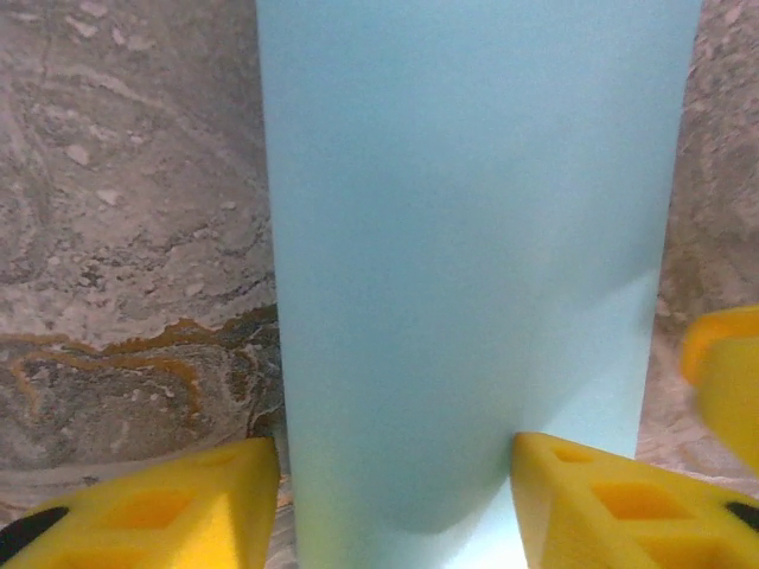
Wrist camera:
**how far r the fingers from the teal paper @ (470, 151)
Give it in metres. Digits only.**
0.061

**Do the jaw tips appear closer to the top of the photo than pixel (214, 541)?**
yes

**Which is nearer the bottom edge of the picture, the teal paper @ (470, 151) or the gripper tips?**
the gripper tips

